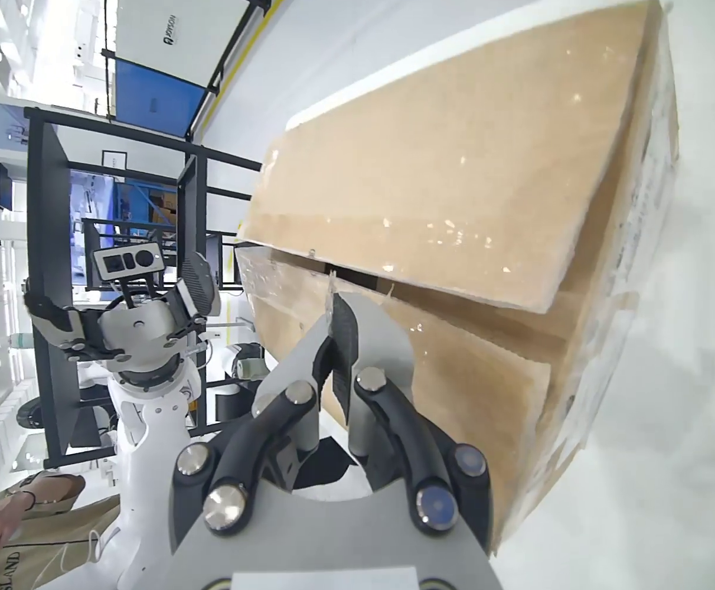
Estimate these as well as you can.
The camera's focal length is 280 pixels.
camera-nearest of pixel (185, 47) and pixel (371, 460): Pixel (371, 460)
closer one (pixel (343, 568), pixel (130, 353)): Pixel (343, 568)
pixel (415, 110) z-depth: 16.6 centimeters
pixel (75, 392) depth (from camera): 74.9 centimeters
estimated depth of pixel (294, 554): 5.5 centimeters
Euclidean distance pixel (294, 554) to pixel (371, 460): 3.3 centimeters
